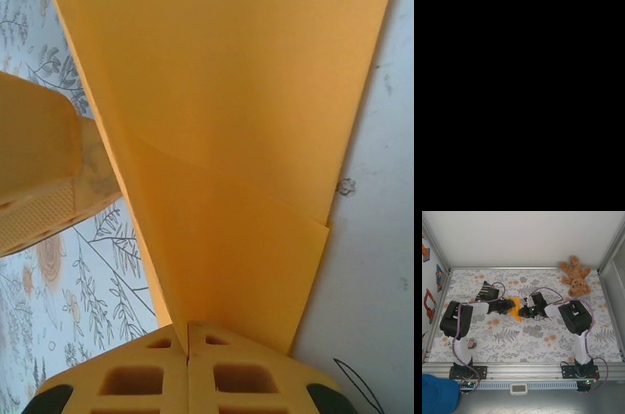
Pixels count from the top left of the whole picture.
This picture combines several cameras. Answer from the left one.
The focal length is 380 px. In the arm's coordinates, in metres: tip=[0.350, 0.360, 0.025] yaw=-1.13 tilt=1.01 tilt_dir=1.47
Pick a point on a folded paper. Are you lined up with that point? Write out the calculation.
Folded paper: at (233, 119)
Going straight down, the gripper lands at: (216, 334)
Error right in the image: about 0.016 m
Error up in the image: about 0.052 m
Image right, in the arm's axes = (cos(yaw), sin(yaw)) = (cos(-1.13), sin(-1.13)) = (0.427, -0.904)
Image up, in the arm's axes = (-sin(yaw), cos(yaw)) = (0.904, 0.427)
Move = error right * image right + error up * image up = 0.016 * (0.427, -0.904) + 0.052 * (0.904, 0.427) = (0.054, 0.008) m
New position = tip + move = (0.350, 0.360) + (0.054, 0.008) = (0.404, 0.368) m
Distance to move = sqrt(0.054^2 + 0.008^2) = 0.055 m
Lined up (within 0.02 m)? 0.055 >= 0.02, so no
